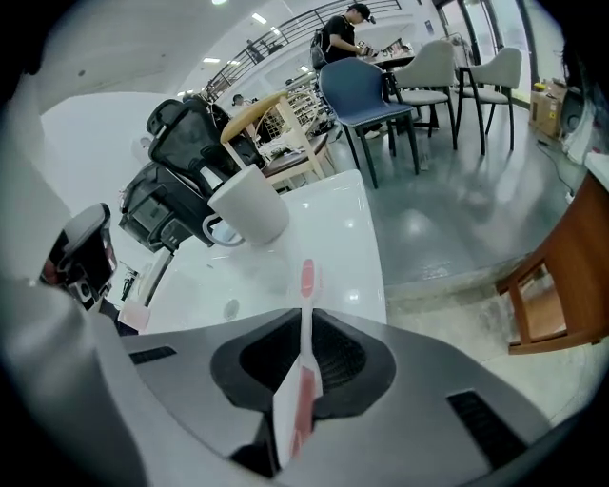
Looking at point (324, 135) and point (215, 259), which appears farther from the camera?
point (324, 135)

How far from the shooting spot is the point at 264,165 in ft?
3.52

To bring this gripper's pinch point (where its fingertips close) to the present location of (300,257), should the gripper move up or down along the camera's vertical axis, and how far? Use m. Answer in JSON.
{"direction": "up", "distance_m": 0.031}

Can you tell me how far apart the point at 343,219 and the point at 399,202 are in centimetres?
75.1

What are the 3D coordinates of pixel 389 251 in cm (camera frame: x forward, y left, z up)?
(60.3, -38.3, -5.8)

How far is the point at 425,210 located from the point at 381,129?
1.35 m

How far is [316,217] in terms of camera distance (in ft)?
0.63

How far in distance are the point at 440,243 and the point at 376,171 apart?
699 millimetres

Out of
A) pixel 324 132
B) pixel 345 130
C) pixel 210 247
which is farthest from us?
pixel 324 132

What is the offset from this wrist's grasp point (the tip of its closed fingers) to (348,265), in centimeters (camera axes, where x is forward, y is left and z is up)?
(3.6, -5.1, 2.5)

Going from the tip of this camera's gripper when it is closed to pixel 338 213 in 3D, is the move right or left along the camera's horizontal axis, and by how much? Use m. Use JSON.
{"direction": "right", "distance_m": 0.048}

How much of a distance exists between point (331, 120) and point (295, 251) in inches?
131.41

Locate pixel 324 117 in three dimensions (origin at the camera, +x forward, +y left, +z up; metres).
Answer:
(2.561, -0.391, 2.631)

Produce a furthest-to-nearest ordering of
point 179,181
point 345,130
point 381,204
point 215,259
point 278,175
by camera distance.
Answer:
point 179,181, point 345,130, point 381,204, point 278,175, point 215,259

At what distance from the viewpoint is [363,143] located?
2.215 feet

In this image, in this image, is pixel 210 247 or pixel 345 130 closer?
pixel 210 247

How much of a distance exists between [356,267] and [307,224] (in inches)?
3.36

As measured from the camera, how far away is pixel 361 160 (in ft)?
3.76

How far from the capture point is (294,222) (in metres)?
0.21

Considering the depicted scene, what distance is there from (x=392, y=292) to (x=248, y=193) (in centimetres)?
69.2

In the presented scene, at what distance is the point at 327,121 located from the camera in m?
2.38

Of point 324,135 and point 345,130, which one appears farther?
point 345,130

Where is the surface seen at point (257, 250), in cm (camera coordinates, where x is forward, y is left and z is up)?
(22.0, 7.7, -1.9)

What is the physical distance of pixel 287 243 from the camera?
0.636 feet

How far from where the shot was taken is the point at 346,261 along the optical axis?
0.475 feet

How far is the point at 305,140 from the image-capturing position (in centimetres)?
48.0

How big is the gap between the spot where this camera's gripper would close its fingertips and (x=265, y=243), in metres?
0.13
